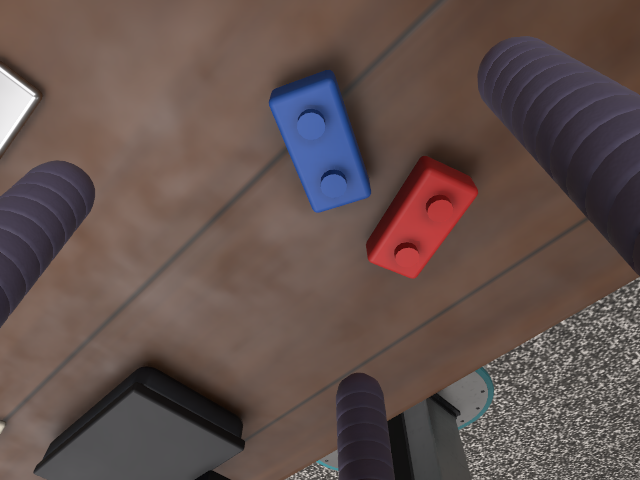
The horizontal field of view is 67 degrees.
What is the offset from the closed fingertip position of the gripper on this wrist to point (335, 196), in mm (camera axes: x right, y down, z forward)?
(10, -18, 81)

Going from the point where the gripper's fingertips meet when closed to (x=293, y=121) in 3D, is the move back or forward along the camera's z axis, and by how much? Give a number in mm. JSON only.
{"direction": "forward", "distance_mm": 67}

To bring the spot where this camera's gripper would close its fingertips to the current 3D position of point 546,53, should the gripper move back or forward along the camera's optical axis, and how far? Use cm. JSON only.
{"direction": "back", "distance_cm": 5.0}

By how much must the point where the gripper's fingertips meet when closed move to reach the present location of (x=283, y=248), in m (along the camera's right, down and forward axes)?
(-0.017, 0.007, 0.126)

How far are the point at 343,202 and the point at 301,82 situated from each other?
0.191ft

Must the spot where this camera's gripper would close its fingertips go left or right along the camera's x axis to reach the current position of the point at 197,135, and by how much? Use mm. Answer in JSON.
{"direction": "left", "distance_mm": 56}

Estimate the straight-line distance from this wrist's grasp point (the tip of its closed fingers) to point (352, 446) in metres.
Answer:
0.07

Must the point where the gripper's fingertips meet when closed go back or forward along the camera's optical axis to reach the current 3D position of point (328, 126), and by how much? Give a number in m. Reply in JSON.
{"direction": "forward", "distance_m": 0.068}

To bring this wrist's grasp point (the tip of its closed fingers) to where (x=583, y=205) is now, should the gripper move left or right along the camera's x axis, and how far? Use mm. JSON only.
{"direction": "right", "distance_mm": 40}

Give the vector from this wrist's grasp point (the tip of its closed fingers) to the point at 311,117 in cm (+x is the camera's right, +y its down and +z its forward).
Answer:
(0.0, -4.9, 6.0)

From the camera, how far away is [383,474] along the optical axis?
0.14 m

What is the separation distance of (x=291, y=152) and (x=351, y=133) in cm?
2.8

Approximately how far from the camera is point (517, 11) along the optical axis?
0.655 ft

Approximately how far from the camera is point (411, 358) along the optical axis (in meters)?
0.32

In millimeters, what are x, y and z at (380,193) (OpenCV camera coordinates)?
(31, -24, 247)

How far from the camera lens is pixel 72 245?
0.27m

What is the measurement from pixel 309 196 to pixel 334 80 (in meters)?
0.06

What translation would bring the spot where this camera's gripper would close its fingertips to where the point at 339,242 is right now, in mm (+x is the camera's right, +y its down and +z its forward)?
(14, 4, 123)

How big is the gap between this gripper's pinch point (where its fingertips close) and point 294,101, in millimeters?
84

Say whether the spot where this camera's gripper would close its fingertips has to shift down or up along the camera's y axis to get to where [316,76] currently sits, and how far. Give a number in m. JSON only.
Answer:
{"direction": "up", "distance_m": 0.068}
